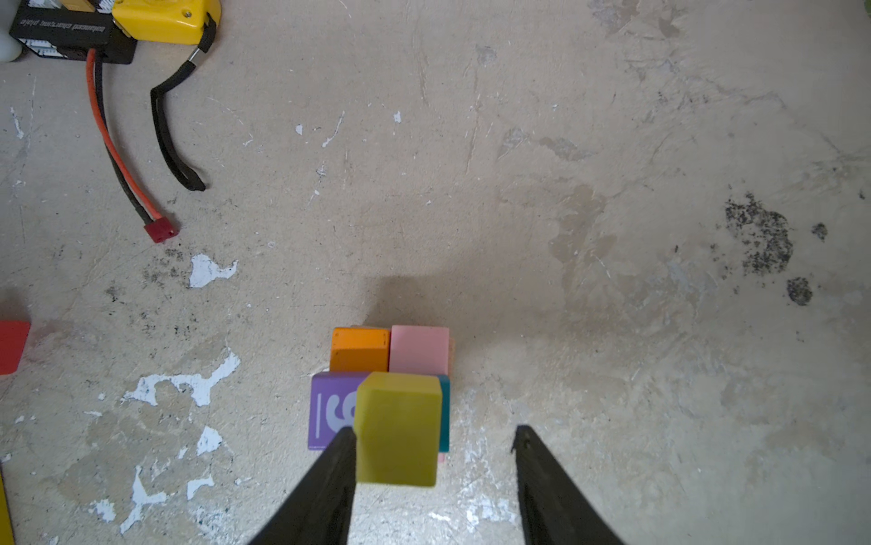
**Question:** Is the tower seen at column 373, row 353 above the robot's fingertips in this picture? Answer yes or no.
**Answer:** Yes.

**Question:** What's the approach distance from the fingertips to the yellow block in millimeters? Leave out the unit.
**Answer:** 8

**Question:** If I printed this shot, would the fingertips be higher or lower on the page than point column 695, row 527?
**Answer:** Higher.

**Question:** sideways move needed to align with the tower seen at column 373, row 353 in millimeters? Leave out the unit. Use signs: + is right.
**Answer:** -29

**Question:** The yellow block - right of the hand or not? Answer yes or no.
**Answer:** No.

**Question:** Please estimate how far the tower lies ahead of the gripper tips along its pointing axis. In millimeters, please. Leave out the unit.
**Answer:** 58

